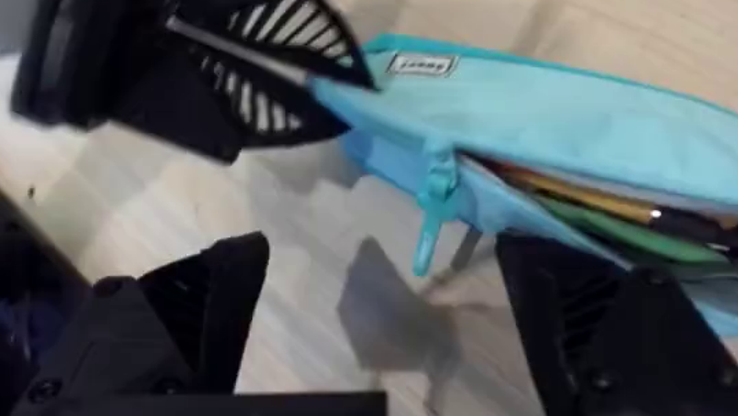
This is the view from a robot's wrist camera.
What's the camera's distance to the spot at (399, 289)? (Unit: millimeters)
Around 301 mm.
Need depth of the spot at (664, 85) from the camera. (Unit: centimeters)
Roughly 25.6 cm from the viewpoint.
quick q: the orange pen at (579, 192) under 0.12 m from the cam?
no
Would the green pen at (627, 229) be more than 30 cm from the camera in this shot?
no
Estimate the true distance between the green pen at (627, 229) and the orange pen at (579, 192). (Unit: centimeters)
Around 3.5 cm.
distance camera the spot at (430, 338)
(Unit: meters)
Maybe 0.293 m.
